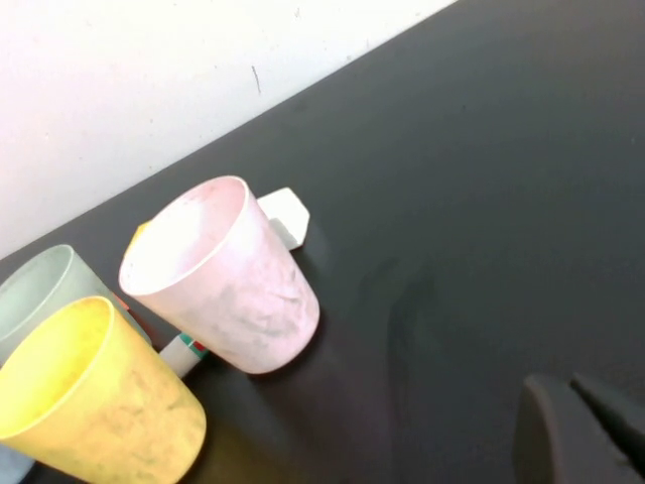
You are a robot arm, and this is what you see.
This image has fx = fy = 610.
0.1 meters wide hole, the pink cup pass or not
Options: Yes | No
Yes

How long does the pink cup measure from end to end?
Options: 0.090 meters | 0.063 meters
0.090 meters

